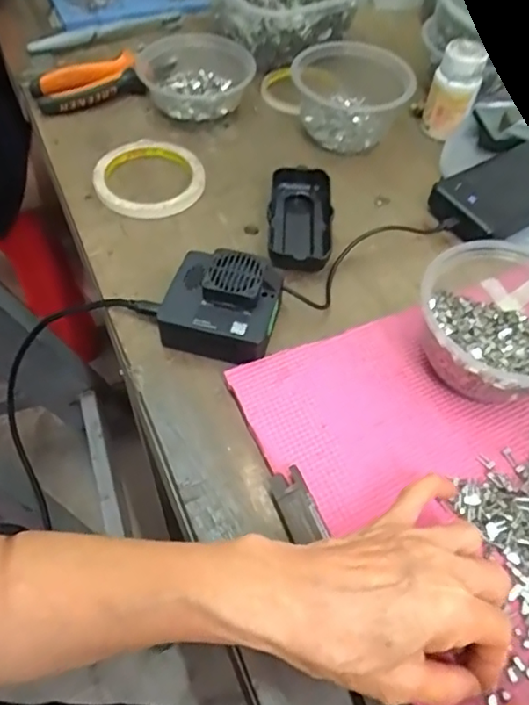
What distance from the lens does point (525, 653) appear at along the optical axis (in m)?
0.307

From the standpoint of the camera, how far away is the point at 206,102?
0.566m

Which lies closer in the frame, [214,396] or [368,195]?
[214,396]

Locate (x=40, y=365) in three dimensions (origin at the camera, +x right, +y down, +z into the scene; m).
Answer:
(-0.341, 0.020, 0.875)

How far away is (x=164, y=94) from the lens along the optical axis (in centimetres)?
56.5

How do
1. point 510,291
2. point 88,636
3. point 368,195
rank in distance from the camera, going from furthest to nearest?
1. point 368,195
2. point 510,291
3. point 88,636

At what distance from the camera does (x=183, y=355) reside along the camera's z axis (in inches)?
16.59

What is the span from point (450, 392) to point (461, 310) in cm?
6.4

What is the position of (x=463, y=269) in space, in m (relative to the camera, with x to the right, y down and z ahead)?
(0.161, -0.067, 0.463)

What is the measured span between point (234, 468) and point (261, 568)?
0.110m

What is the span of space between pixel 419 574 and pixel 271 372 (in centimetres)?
17.7

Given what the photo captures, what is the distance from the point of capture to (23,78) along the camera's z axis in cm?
58.8

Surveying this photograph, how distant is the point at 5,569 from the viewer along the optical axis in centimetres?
27.8

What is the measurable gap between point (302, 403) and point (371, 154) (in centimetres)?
29.5

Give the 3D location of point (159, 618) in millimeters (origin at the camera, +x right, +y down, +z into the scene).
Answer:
(-47, 119, 257)

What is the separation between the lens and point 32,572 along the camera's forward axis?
27.7cm

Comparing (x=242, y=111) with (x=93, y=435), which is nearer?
(x=242, y=111)

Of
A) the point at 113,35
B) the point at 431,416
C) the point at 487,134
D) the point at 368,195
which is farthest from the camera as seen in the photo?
the point at 113,35

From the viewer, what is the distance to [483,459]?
14.65 inches

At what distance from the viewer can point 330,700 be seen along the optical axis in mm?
305

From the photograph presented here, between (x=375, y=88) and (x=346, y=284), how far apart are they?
0.773 ft

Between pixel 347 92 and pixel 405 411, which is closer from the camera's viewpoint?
pixel 405 411

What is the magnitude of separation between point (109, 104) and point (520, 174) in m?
0.402
